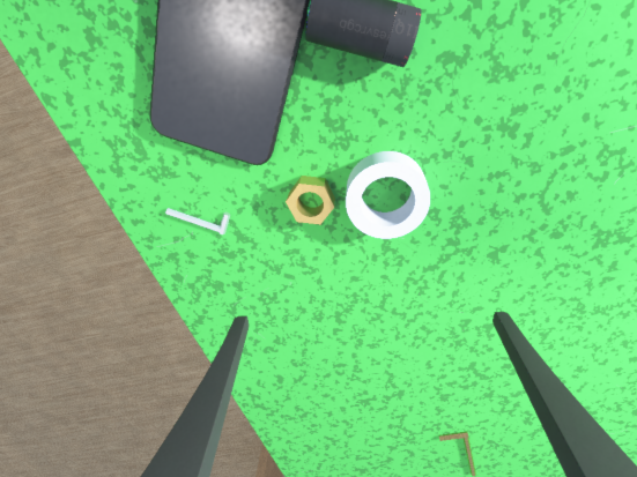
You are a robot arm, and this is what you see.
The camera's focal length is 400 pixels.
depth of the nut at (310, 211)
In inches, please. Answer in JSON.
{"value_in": 10.0}
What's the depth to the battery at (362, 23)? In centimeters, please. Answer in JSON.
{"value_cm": 18.2}
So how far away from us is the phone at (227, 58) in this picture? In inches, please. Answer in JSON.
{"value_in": 8.3}
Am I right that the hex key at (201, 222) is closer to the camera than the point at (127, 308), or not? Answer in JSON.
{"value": true}
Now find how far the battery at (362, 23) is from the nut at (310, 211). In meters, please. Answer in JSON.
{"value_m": 0.110}
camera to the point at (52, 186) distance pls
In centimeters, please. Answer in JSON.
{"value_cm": 127.9}
